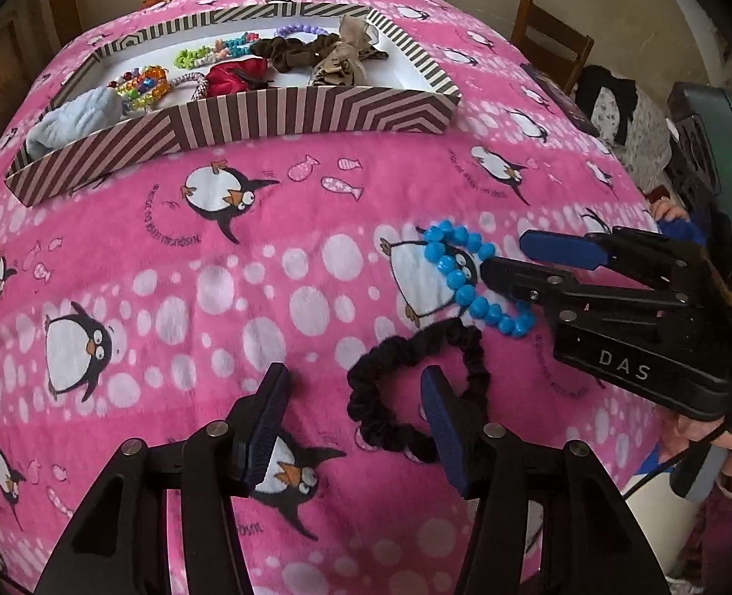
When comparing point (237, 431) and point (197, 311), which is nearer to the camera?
point (237, 431)

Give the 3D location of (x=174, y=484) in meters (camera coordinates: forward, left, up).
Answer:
(0.059, 0.052, -0.051)

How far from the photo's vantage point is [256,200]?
0.14 metres

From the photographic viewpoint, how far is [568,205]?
20.6 centimetres

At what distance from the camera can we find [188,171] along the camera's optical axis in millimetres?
142

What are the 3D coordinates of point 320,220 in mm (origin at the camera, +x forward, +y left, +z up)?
(148, 22, 38)

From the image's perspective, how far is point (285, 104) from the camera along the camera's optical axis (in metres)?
0.14

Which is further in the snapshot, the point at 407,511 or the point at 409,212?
the point at 409,212

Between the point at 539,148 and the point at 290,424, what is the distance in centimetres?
30.4

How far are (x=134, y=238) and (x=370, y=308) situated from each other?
12.9cm

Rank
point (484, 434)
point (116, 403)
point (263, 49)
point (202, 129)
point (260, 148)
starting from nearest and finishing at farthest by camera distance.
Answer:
1. point (484, 434)
2. point (116, 403)
3. point (202, 129)
4. point (260, 148)
5. point (263, 49)

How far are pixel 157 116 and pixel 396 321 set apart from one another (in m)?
0.17

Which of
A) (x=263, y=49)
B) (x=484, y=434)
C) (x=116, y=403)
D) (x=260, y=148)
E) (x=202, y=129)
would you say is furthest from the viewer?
(x=263, y=49)

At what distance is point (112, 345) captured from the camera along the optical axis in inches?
4.05

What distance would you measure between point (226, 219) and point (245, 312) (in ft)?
0.17

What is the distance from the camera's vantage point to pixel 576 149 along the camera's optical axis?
10.39 inches

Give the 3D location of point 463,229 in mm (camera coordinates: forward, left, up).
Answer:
(156, -53, 37)

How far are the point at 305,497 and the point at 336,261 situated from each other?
105 mm

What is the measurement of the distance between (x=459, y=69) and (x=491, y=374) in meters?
0.33

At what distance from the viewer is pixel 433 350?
0.429ft

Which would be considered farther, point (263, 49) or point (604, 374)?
point (263, 49)

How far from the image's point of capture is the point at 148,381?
0.339 ft

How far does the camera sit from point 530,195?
0.20 m
